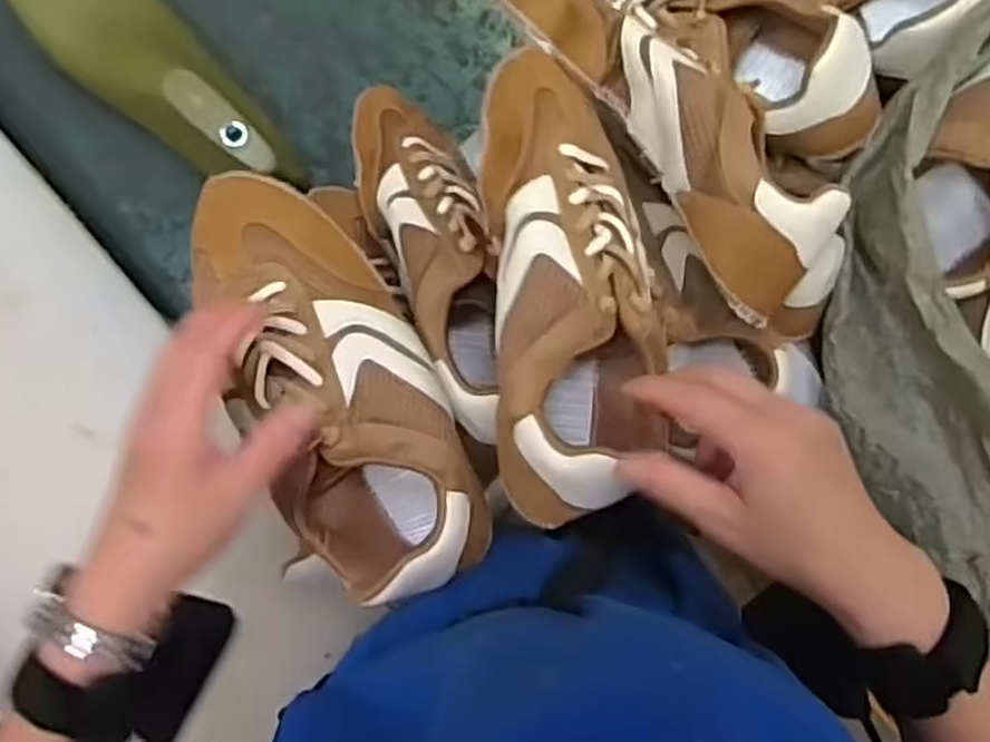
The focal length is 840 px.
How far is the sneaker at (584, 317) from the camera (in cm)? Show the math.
Edge pixels: (523, 46), (557, 528)
True size across the line of sight ≈ 25.0 cm
Size in the image = √((557 − 523)² + (528 − 46)²) = 483 px
Depth = focal length × true size / size in the image = 840 × 25.0 / 483 = 43.5 cm
